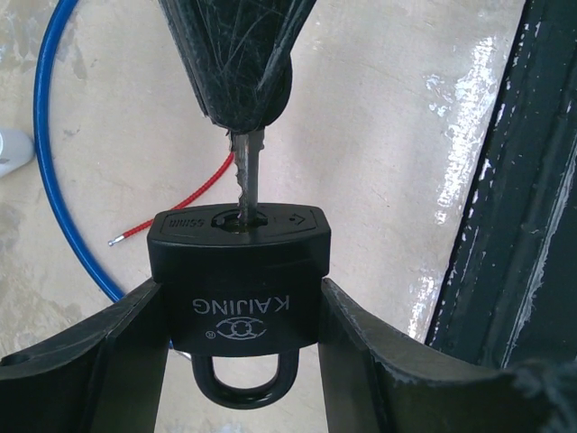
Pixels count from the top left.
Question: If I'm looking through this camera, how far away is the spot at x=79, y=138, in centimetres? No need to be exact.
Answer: Around 36 centimetres.

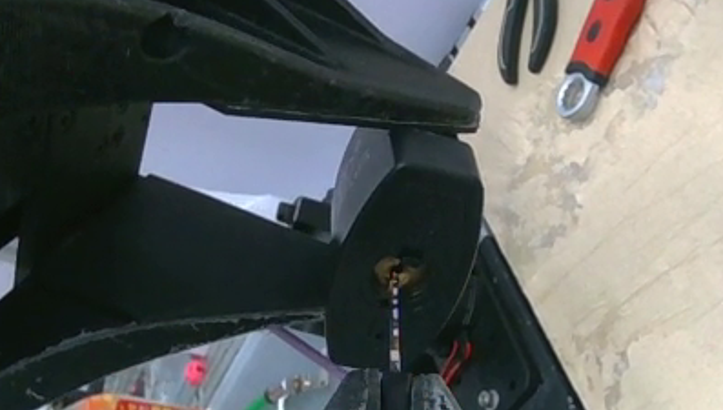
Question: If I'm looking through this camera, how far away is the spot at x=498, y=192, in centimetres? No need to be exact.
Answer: Around 56 centimetres.

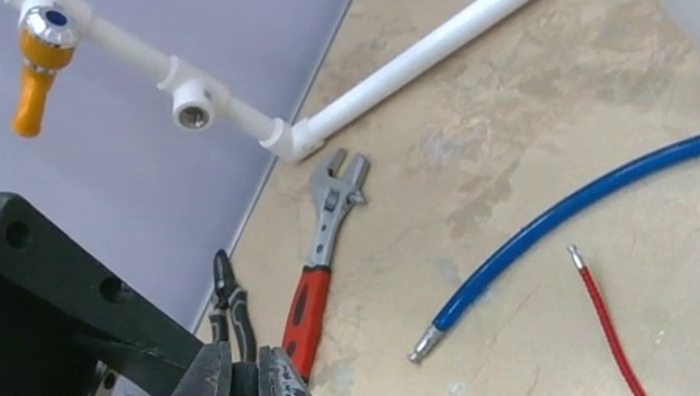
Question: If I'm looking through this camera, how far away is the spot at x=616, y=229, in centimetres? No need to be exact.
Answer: Around 46 centimetres.

